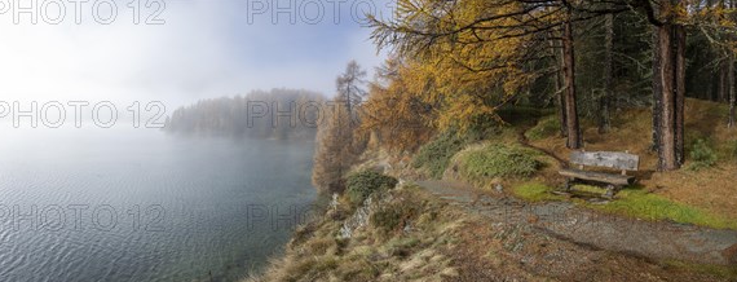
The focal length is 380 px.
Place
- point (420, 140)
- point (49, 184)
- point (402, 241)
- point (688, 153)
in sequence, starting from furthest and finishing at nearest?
point (49, 184), point (420, 140), point (688, 153), point (402, 241)

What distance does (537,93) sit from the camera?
805 inches

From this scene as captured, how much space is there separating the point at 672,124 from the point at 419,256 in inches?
321

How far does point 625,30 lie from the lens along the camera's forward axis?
18.5m

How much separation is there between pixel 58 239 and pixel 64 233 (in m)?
1.28

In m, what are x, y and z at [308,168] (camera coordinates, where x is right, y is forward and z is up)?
(-7.45, 46.88, -3.46)

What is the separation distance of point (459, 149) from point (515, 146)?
3.75 meters

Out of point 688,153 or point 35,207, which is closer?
point 688,153

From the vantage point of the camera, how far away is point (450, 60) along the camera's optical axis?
11.5 m

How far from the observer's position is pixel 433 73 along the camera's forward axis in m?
12.3

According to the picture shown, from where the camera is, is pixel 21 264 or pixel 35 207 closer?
pixel 21 264

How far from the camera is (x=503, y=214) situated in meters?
8.66

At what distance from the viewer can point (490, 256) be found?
632 centimetres

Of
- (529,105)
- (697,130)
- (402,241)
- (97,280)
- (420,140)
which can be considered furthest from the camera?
(420,140)

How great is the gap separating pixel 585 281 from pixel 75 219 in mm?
30302

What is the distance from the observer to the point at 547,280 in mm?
5153

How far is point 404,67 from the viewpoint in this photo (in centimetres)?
2335

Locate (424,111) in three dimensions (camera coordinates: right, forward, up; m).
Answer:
(3.79, 25.07, 1.95)

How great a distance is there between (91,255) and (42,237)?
197 inches

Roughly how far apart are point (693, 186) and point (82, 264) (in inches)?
947

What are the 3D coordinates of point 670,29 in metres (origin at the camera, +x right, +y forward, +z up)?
(7.59, 9.33, 2.81)

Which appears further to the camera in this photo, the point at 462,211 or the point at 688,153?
the point at 688,153

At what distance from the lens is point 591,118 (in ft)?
56.7
